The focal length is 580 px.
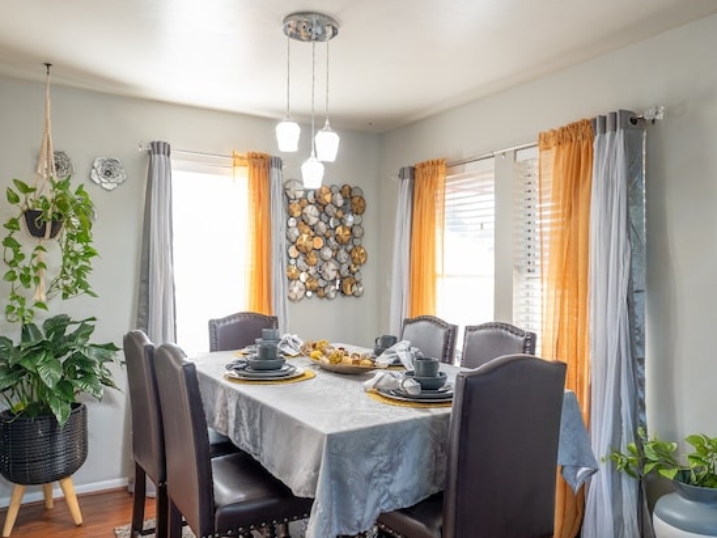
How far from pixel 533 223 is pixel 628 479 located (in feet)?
4.90

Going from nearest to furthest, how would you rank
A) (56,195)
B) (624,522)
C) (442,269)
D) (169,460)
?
(169,460), (624,522), (56,195), (442,269)

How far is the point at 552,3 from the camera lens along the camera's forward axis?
2.45 m

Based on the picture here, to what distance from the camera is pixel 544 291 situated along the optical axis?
3207 millimetres

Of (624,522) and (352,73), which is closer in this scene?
(624,522)

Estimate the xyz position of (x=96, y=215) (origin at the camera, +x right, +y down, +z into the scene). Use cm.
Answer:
(-167, -34, 370)

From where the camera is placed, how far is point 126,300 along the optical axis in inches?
149

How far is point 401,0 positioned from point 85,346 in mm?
2361

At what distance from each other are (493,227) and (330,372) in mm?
1657

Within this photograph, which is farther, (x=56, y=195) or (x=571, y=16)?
(x=56, y=195)

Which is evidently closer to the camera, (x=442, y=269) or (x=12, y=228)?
(x=12, y=228)

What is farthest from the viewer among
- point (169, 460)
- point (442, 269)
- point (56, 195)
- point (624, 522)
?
point (442, 269)

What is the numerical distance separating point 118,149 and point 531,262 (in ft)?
8.88

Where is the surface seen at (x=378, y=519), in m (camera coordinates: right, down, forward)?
(0.07, 0.88, 2.05)

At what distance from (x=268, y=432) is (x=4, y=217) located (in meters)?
2.37

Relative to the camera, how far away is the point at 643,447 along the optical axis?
273 cm

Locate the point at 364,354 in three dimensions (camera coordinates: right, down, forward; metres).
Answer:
(0.03, 0.45, 3.09)

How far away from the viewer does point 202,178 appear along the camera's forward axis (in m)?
4.11

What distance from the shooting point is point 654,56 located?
280cm

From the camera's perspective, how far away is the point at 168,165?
12.4 ft

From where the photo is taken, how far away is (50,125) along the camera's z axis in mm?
3522

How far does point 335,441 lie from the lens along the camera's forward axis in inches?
68.3

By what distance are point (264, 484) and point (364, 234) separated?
113 inches
